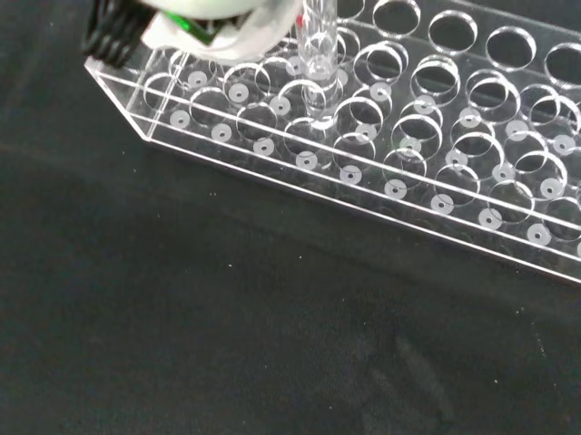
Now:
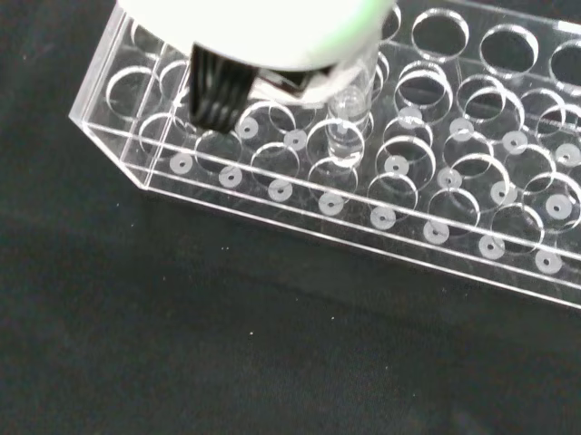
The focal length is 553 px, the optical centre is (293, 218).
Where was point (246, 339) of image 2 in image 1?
[225, 269]
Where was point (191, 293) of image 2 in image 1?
[181, 229]
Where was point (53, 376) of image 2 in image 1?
[60, 291]
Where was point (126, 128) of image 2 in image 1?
[134, 80]
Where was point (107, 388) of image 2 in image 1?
[105, 303]
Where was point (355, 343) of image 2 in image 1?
[318, 278]
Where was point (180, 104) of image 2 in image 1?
[180, 67]
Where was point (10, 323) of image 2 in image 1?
[26, 245]
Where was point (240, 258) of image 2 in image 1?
[225, 203]
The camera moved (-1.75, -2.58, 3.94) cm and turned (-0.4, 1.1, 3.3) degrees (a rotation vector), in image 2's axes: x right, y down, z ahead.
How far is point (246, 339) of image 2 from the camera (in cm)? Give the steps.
Match in image 1: (225, 269)
Lens distortion: small
Without the rotation = (225, 269) rotated by (0.4, -1.1, -3.3) degrees = (217, 269)
Shift in y = 269 - 339 = -70 px
Pixels from centre = 269 - 218 = 51 px
Depth = (focal length × move down - pixels from centre × move ahead) / shift = (553 × (-2.58) - 51 × 3.94) / (-70) = (-1426.74 - 200.94) / (-70) = -1627.68 / (-70) = 23.3 cm
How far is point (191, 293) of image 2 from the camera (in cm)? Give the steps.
Match in image 1: (181, 229)
Lens distortion: small
Without the rotation = (181, 229) rotated by (0.4, -1.1, -3.3) degrees = (171, 232)
Shift in y = 232 - 293 = -61 px
Pixels from centre = 232 - 218 = 14 px
Depth = (focal length × move down - pixels from centre × move ahead) / shift = (553 × (-2.58) - 14 × 3.94) / (-61) = (-1426.74 - 55.16) / (-61) = -1481.9 / (-61) = 24.3 cm
